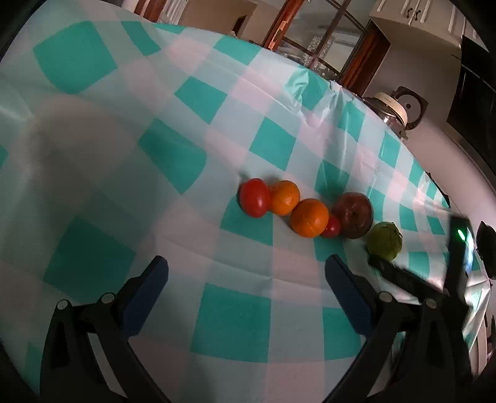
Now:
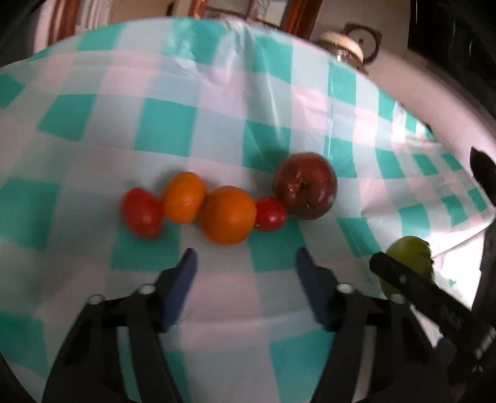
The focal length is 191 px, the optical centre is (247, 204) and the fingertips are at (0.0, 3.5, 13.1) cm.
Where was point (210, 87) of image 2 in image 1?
[306, 126]
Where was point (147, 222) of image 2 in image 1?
[261, 205]
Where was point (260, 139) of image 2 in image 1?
[328, 175]
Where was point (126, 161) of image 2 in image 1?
[242, 156]
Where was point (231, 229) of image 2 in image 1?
[313, 227]
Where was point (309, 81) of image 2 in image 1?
[369, 143]
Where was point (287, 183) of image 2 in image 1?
[346, 209]
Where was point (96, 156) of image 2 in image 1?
[221, 142]
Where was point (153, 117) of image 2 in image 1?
[266, 132]
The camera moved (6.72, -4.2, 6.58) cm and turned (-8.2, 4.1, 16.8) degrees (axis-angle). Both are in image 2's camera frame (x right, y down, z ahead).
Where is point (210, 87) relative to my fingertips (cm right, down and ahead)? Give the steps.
Same point in image 1: (306, 126)
Lens distortion: too large to triangulate
Estimated depth ≈ 17.7 cm
Right of the camera ≈ -4.1 cm
Down from the camera ≈ -12.8 cm
From the fingertips = (right, down, depth) - fingertips = (-4.1, -12.8, 17.7) - (0.0, 3.5, 13.1) = (-4.1, -16.3, 4.6) cm
Is that point where the fingertips would close? no
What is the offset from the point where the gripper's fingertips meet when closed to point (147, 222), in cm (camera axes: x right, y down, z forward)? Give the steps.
Same point in image 1: (261, 205)
Lens distortion: too large to triangulate
Estimated depth ≈ 12.2 cm
Right of the camera ≈ -7.1 cm
Down from the camera ≈ 1.3 cm
From the fingertips = (right, down, depth) - fingertips = (-7.1, 1.3, 12.2) - (0.0, 3.5, 13.1) = (-7.1, -2.2, -0.9) cm
Is that point where the fingertips would close? no
